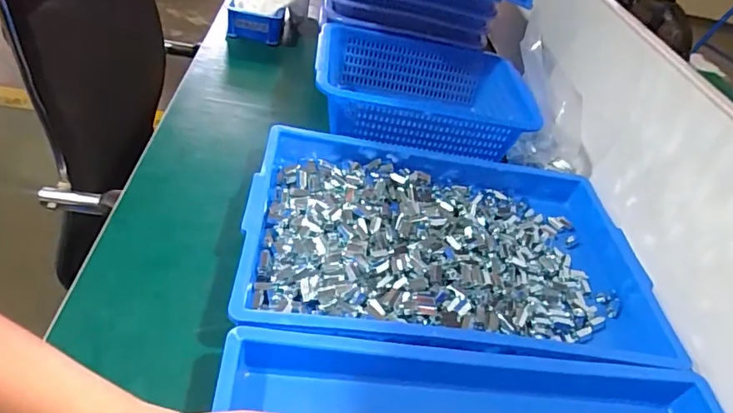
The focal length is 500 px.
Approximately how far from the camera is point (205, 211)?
0.54m

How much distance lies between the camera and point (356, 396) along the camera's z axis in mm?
425

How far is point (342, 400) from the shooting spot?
1.388 ft

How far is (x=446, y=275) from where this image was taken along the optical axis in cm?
50.7

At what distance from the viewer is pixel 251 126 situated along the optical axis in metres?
0.67

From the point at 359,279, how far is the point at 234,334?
0.472ft

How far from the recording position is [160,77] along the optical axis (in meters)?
1.08

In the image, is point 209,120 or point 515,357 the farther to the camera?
point 209,120

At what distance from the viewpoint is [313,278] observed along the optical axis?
1.577 feet

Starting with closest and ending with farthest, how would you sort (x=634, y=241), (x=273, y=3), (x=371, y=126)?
(x=634, y=241) < (x=371, y=126) < (x=273, y=3)

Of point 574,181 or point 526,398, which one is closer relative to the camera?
point 526,398

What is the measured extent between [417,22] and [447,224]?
1.153 ft

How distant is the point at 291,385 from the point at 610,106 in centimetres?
52.6

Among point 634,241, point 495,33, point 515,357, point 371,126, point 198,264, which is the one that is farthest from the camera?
point 495,33

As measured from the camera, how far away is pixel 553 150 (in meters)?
0.71

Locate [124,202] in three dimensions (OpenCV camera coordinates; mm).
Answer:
(-251, -4, 522)

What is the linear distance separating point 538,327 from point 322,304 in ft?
0.71

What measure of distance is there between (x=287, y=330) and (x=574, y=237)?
39.3 cm

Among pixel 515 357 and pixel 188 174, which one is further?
pixel 188 174

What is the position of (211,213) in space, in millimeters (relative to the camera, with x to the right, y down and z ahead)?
(-168, 8, 543)

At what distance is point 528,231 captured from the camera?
2.000ft

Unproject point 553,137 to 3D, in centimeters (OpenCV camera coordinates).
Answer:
(26.0, -9.6, 69.9)

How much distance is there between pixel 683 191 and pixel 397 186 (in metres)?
0.30
